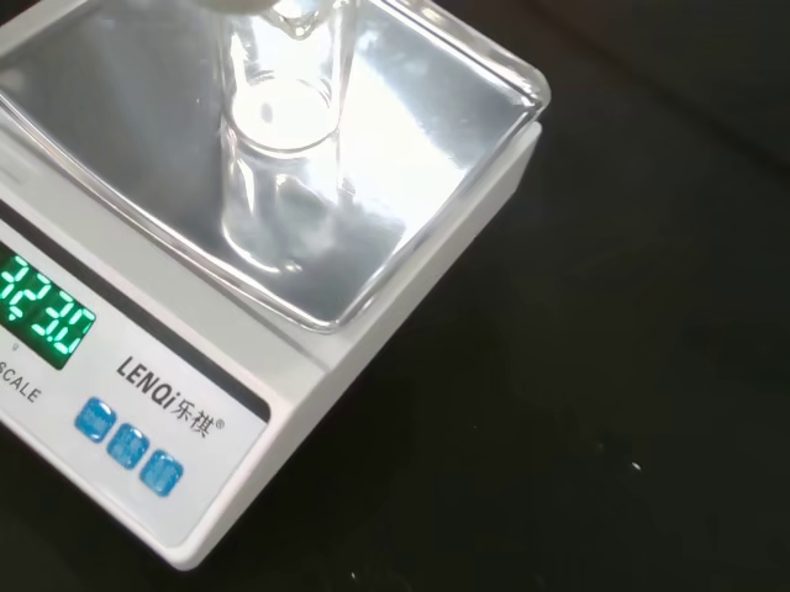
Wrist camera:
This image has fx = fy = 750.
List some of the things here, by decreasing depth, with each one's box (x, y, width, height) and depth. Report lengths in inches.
clear glass beaker: [214, 0, 145, 155], 12.3 in
white digital scale: [0, 0, 548, 570], 10.8 in

